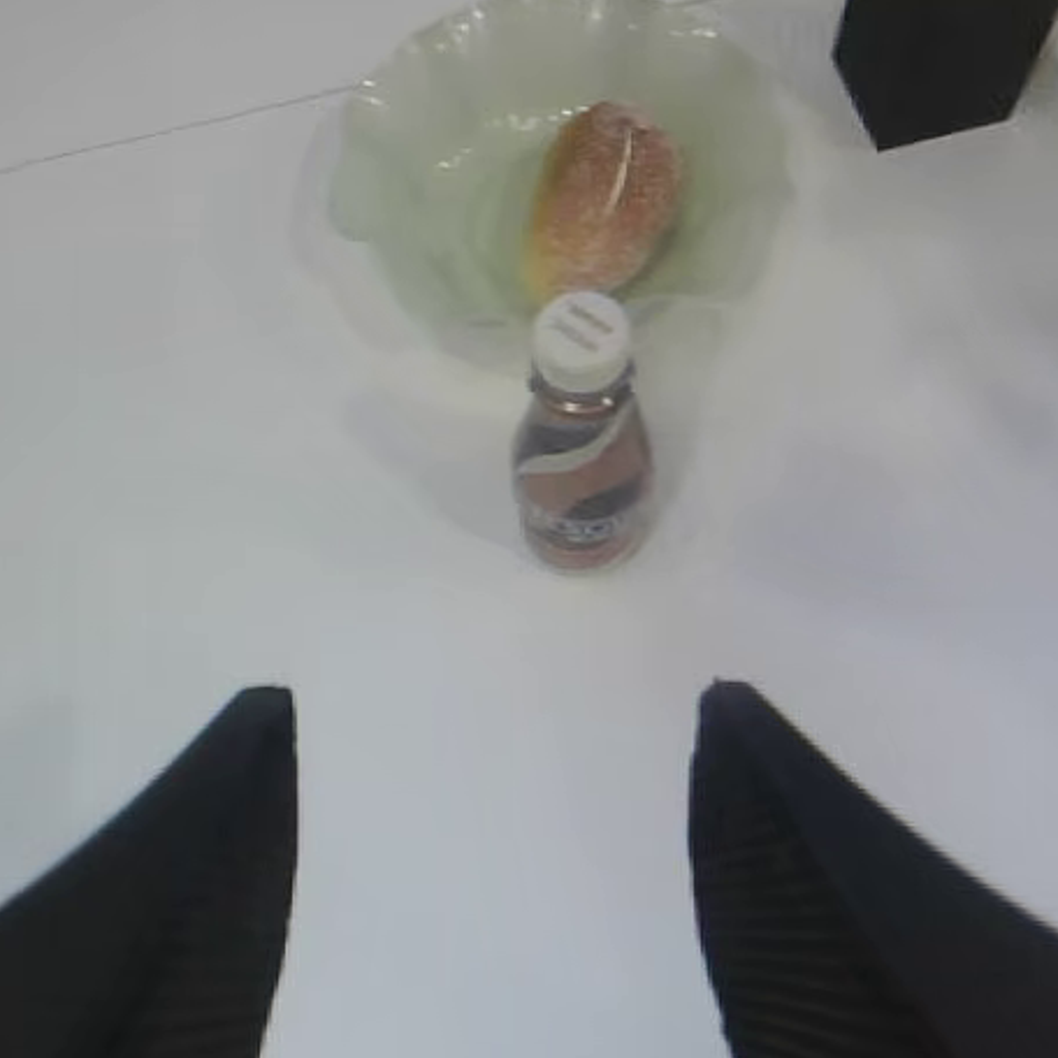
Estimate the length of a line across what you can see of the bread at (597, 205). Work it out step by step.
Physical size ≈ 6.7 cm
Opposite edges: (533, 193), (672, 219)
Size in pixels = √((672 - 533)² + (219 - 193)²) = 141 px
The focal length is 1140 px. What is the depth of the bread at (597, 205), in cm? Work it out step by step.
Depth = focal length · physical size / size in pixels = 1140 · 6.7 / 141 = 54.2 cm
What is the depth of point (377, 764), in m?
0.482
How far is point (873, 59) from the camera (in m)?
0.576
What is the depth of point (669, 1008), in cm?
43.3
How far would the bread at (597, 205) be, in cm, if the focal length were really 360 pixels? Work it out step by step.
Depth = focal length · physical size / size in pixels = 360 · 6.7 / 141 = 17.1 cm
